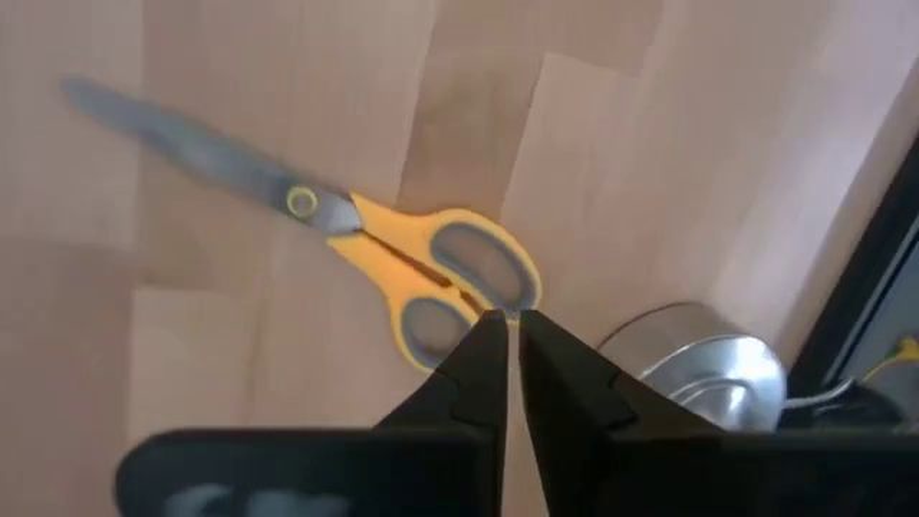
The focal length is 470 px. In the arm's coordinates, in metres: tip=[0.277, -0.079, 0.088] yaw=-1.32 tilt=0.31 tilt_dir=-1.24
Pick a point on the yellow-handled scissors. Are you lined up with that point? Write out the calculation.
Yellow-handled scissors: pixel (417, 267)
Spot straight below the gripper: (417, 231)
Offset right in the picture ~ 0.000 m
Offset up in the picture ~ -0.016 m
Picture right, in the arm's axes = (cos(yaw), sin(yaw)) = (cos(-1.32), sin(-1.32)) = (0.248, -0.969)
Picture up, in the arm's axes = (-sin(yaw), cos(yaw)) = (0.969, 0.248)
Move = offset right * picture right + offset up * picture up = 0.000 * (0.248, -0.969) + (-0.016) * (0.969, 0.248) = (-0.016, -0.004) m
New position = tip + move = (0.277, -0.079) + (-0.016, -0.004) = (0.261, -0.083) m
Distance to move = sqrt((-0.016)**2 + (-0.004)**2) = 0.016 m
Lined up (within 0.02 m)? 0.016 < 0.02, so yes
